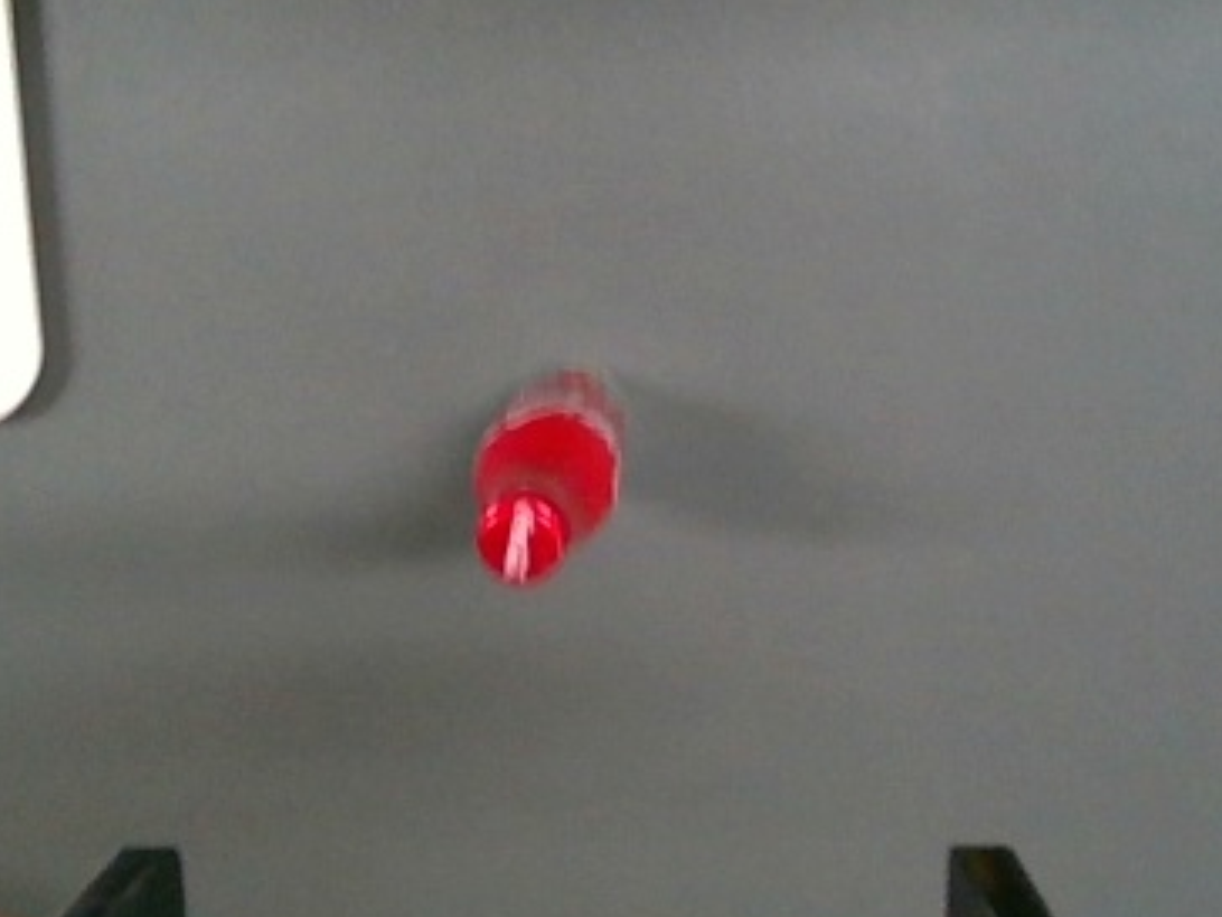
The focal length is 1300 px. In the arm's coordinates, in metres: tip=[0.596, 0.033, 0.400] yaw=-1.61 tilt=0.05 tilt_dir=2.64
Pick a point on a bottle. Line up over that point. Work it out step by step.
Bottle: pixel (545, 458)
Spot straight below the gripper: (638, 378)
Gap right in the picture ~ -0.028 m
Gap up in the picture ~ -0.006 m
Picture right, in the arm's axes = (cos(yaw), sin(yaw)) = (cos(-1.61), sin(-1.61)) = (-0.039, -0.999)
Picture up, in the arm's axes = (-sin(yaw), cos(yaw)) = (0.999, -0.039)
Move = gap right * picture right + gap up * picture up = -0.028 * (-0.039, -0.999) + (-0.006) * (0.999, -0.039) = (-0.005, 0.028) m
Goal = tip + move = (0.596, 0.033) + (-0.005, 0.028) = (0.591, 0.061) m
Length of the move = sqrt((-0.005)**2 + 0.028**2) = 0.028 m
Lined up to begin with (within 0.02 m)? 0.028 >= 0.02, so no
